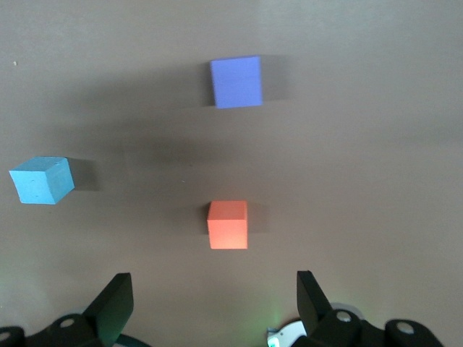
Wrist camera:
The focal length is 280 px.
**Question:** Approach-axis distance from fingertips to the blue block, please.
**Answer:** approx. 11.0 inches

**Question:** Give me the side offset to the blue block, measured from the fingertips.
**Answer:** left 11.3 inches

**Question:** which way in the cam pic up or down so the jaws face the blue block
**Answer:** up

